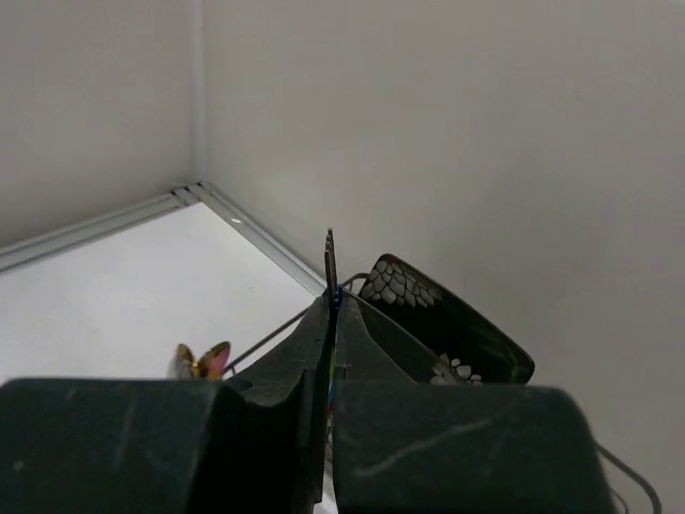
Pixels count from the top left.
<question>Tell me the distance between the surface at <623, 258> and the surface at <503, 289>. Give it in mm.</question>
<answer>140 mm</answer>
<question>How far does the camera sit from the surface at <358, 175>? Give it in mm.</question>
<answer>601 mm</answer>
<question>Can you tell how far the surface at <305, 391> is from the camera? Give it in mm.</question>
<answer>72 mm</answer>
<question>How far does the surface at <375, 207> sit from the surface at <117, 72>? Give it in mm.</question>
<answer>447 mm</answer>
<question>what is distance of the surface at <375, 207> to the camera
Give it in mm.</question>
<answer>603 mm</answer>
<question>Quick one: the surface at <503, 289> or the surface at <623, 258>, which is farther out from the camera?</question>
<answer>the surface at <503, 289></answer>
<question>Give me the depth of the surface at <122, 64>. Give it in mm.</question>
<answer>635 mm</answer>
